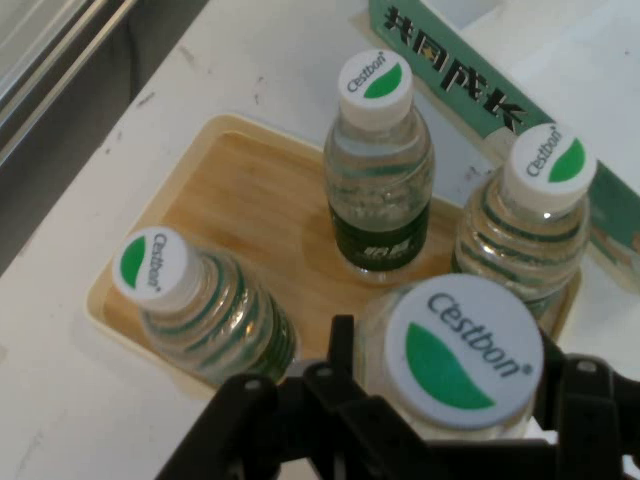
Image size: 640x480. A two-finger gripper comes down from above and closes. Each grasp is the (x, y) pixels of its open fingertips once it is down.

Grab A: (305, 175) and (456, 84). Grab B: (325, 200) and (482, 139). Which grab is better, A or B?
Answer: A

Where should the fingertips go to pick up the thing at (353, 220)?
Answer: [[303, 157], [453, 98]]

